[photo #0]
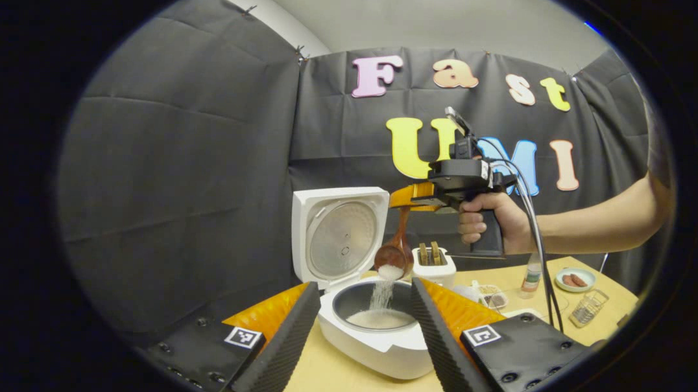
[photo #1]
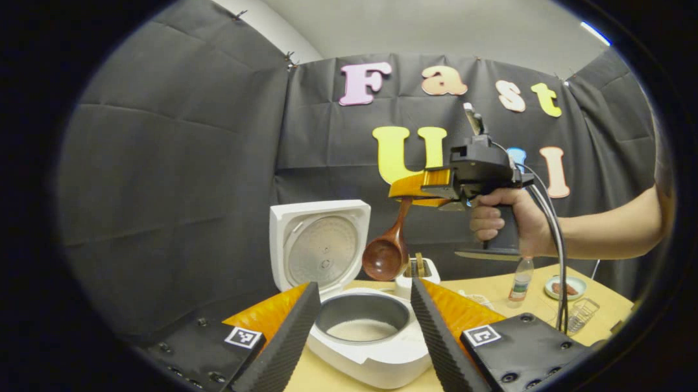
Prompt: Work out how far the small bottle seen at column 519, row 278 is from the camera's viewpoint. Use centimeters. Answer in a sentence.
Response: It's about 44.5 cm away.

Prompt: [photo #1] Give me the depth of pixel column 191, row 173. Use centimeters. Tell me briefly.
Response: Estimated at 59.0 cm.

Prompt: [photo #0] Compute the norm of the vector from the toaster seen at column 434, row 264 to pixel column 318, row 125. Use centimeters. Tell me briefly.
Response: Estimated: 88.6 cm.

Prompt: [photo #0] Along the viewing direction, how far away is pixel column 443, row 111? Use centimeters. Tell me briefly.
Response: 84.4 cm.

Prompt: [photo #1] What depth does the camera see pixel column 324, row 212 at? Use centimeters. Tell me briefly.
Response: Depth: 40.4 cm.

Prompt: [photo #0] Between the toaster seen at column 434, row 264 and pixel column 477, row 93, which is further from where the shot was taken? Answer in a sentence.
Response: Pixel column 477, row 93 is the farther one.

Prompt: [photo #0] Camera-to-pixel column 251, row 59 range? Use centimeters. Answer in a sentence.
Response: The depth is 70.4 cm.

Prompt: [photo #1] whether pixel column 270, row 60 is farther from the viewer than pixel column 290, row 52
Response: No

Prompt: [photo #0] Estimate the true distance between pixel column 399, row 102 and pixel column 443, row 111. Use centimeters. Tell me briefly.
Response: About 21.9 cm apart.

